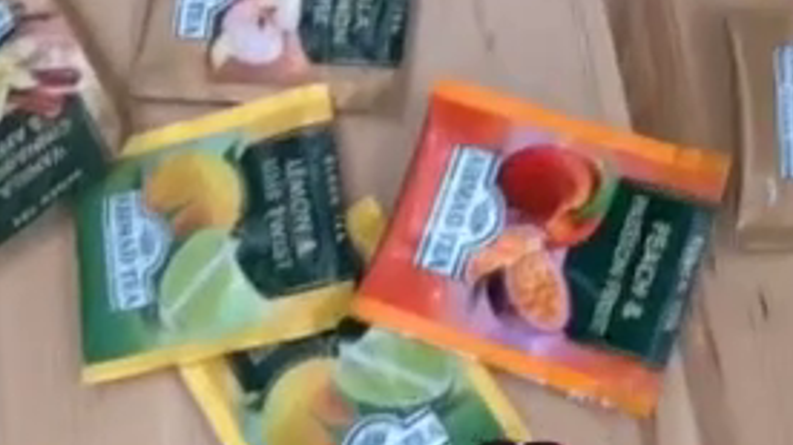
A list of the two items meant to run from right to left was accidentally written left to right. Which item heads that mistaken list, the red-orange packet @ <538, 254> or the lime-green packet @ <354, 414>?
the lime-green packet

In the camera image, which way should you not move to go from the lime-green packet @ <354, 414> toward the red-orange packet @ <538, 254>, left or right?
left

If a banner gradually covered the image from the top down, which of the lime-green packet @ <354, 414> or the red-orange packet @ <538, 254> would be hidden first?
the red-orange packet

